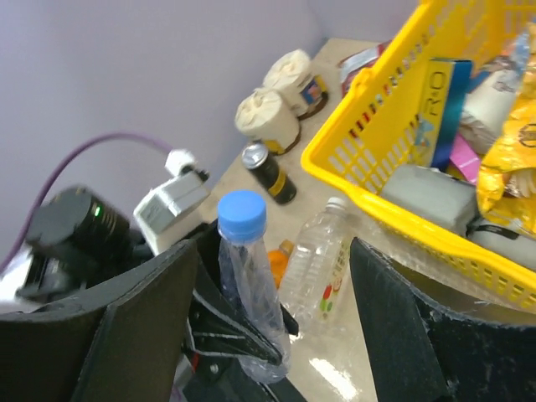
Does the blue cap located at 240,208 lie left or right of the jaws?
left

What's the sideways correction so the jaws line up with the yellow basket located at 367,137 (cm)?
right by 13.2cm

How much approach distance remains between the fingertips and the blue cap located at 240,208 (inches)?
2.0in

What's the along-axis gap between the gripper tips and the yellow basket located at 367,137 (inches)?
11.5in

